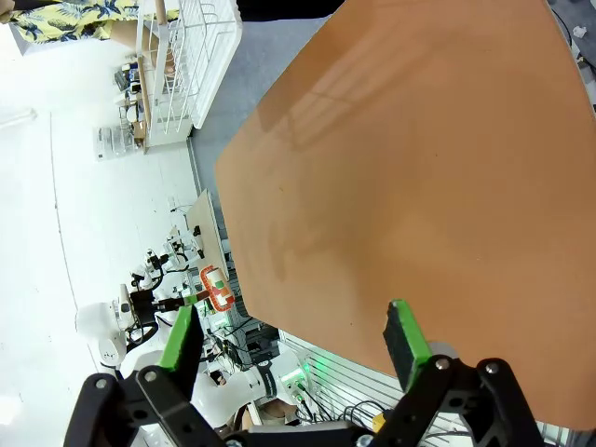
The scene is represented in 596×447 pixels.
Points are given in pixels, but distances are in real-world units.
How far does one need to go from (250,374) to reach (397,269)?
774 mm

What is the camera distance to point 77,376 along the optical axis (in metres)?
3.925

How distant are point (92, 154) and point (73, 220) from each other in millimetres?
1071

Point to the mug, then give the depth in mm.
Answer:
(215, 287), 915 mm

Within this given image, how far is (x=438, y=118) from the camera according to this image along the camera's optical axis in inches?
13.81

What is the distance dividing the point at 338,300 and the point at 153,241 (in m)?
4.818

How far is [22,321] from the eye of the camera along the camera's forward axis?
3626mm

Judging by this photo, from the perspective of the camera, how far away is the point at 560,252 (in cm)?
25.1

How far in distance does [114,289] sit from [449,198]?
510.0 cm

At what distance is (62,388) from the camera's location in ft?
12.337

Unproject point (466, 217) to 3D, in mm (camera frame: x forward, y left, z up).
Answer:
(348, -189, 14)

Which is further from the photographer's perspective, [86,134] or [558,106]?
[86,134]

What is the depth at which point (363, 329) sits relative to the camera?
0.575m

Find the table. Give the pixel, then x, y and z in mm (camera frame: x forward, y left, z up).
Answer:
(419, 168), at (396, -150, 77)

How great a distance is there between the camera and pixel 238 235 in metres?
1.132

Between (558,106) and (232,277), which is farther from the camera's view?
(232,277)

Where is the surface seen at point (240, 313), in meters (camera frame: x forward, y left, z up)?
(2.355, 0.416, -0.599)

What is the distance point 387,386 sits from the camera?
2.269ft

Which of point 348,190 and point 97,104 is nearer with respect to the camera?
point 348,190
